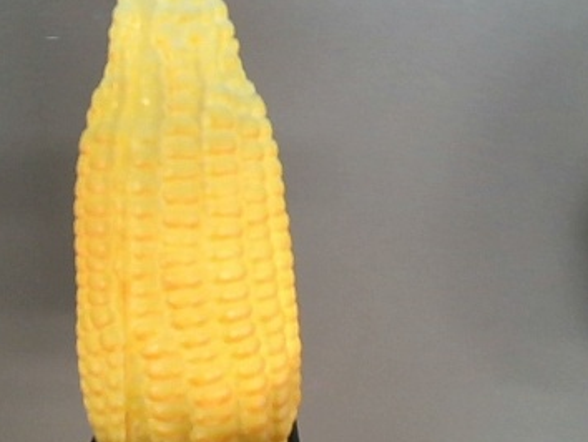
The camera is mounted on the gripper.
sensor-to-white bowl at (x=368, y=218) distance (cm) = white bowl not visible
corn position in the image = (x=185, y=261)
